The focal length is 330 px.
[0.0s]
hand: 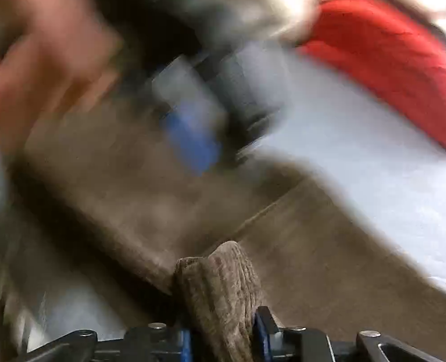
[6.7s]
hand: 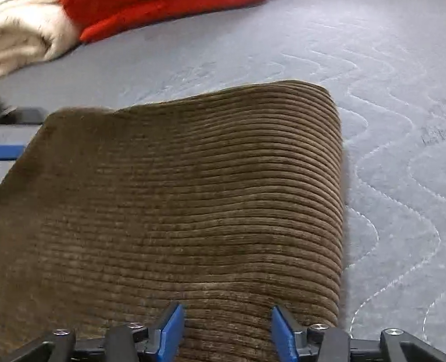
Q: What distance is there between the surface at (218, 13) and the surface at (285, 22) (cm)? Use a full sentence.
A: Measured point to point, the surface at (218, 13) and the surface at (285, 22) are 23.6 cm apart.
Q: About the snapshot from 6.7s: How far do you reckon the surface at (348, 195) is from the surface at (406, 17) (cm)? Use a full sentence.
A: Between the surface at (348, 195) and the surface at (406, 17), the distance is 58.2 cm.
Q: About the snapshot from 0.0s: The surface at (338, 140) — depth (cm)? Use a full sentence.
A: Relative to the camera, the surface at (338, 140) sits at a depth of 56.0 cm.
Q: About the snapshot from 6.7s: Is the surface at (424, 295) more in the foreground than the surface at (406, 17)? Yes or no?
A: Yes.
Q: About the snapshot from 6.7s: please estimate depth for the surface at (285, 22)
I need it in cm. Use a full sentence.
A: The surface at (285, 22) is at a depth of 66.5 cm.
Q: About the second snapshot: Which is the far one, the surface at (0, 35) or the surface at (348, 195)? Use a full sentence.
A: Between the surface at (0, 35) and the surface at (348, 195), the more distant from the lens is the surface at (0, 35).
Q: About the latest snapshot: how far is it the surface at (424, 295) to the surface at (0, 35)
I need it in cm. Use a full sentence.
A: As the crow flies, the surface at (424, 295) to the surface at (0, 35) is 134.2 cm.
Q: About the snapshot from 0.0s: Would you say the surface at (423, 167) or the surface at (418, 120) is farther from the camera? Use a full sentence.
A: Comparing the surface at (418, 120) and the surface at (423, 167), the more distant object is the surface at (418, 120).
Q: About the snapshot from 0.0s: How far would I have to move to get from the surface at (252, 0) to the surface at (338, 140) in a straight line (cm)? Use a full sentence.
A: A string stretched from the surface at (252, 0) to the surface at (338, 140) would measure 71.7 cm.
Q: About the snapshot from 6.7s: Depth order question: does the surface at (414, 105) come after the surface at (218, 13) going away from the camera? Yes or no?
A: No.
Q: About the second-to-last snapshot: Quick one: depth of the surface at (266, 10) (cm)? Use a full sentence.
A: The depth of the surface at (266, 10) is 99.5 cm.
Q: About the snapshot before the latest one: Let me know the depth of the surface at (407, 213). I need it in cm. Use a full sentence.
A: Seen from the camera, the surface at (407, 213) lies at a depth of 45.1 cm.
